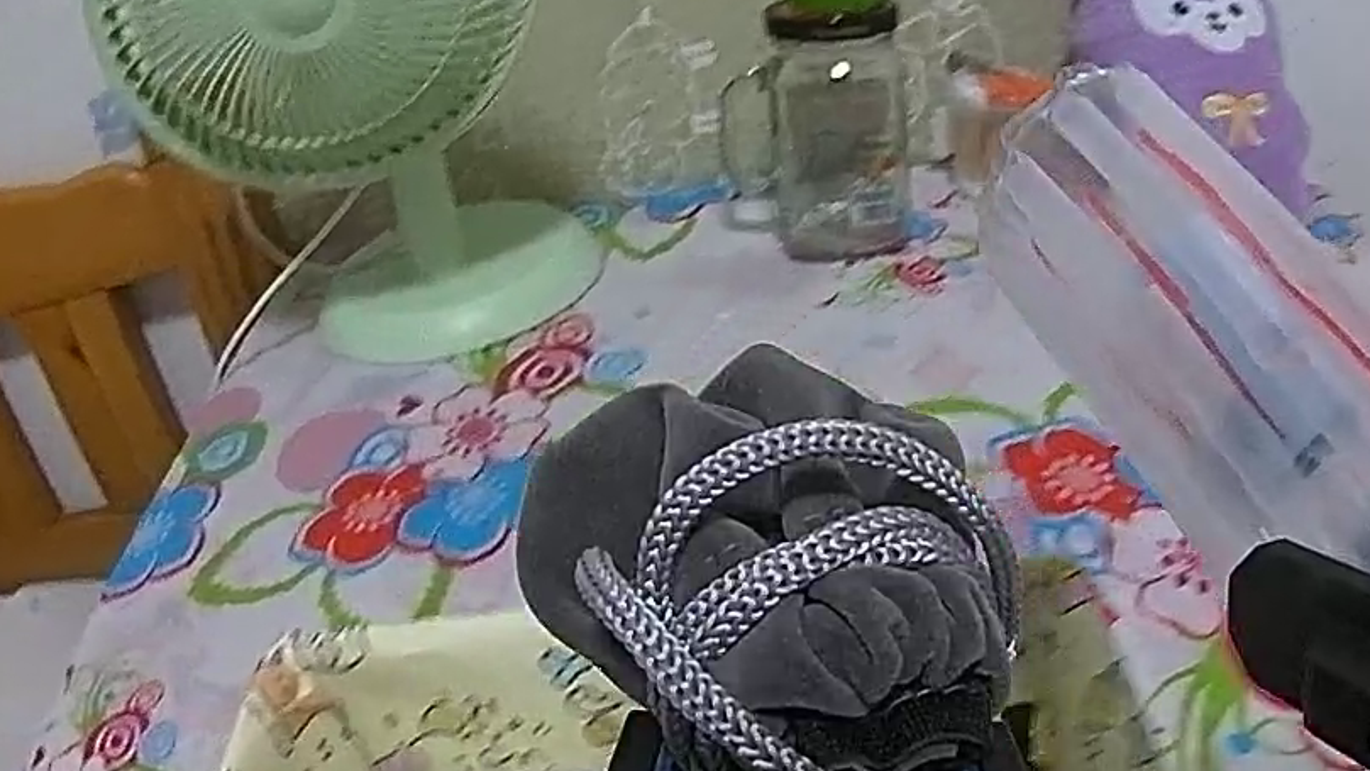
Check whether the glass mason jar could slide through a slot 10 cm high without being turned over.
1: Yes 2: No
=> 2
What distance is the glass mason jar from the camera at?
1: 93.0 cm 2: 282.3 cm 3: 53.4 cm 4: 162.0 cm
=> 3
